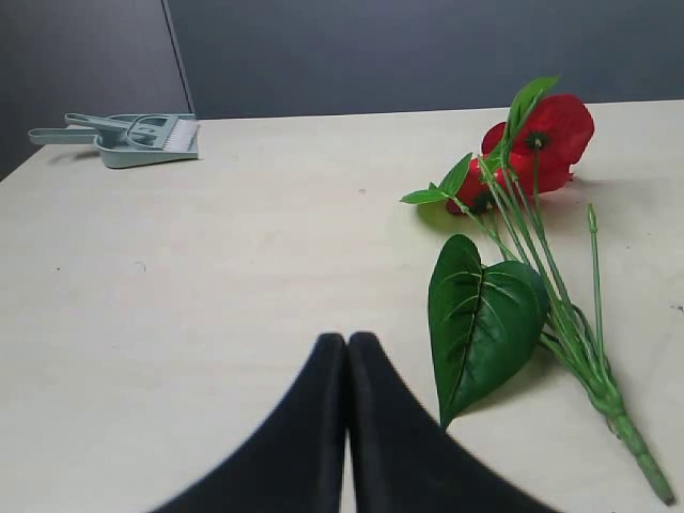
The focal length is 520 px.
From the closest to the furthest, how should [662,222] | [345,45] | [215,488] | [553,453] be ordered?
[215,488], [553,453], [662,222], [345,45]

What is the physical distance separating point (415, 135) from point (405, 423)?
550 millimetres

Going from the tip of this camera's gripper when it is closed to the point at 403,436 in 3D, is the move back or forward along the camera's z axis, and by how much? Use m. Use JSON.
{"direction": "back", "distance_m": 0.044}

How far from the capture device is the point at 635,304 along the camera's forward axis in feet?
1.199

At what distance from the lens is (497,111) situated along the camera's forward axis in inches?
25.51

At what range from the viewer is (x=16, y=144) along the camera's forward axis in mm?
799

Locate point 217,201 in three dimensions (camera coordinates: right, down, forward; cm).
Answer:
(-11.7, -3.0, 50.4)

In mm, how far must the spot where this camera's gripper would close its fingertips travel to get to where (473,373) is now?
200

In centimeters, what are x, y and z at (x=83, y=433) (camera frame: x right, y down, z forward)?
(-14.6, 11.4, 30.3)

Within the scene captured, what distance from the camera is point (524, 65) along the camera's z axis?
79.8 centimetres

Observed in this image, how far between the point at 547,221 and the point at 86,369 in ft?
1.214

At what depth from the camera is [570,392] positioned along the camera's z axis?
0.308 m

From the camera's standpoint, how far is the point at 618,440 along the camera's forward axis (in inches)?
11.11

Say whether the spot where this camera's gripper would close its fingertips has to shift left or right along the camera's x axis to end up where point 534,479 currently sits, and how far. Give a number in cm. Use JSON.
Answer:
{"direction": "right", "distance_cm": 9.6}

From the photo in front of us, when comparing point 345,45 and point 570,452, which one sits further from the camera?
point 345,45

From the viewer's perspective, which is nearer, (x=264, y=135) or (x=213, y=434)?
(x=213, y=434)

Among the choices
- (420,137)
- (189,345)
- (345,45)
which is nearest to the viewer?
(189,345)

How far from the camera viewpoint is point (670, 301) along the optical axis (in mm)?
366

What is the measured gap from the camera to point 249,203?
498 millimetres

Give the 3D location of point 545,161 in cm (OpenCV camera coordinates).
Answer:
(17.4, -6.0, 44.8)

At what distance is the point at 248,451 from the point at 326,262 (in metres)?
0.348

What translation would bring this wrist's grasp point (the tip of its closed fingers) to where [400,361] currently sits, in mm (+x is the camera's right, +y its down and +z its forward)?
(36, 50, 213)

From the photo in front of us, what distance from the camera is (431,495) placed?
60 mm

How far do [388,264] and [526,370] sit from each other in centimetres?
13.2

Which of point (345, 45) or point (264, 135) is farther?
point (345, 45)

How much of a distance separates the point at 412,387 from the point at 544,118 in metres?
0.258

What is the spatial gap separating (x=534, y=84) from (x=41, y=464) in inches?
16.80
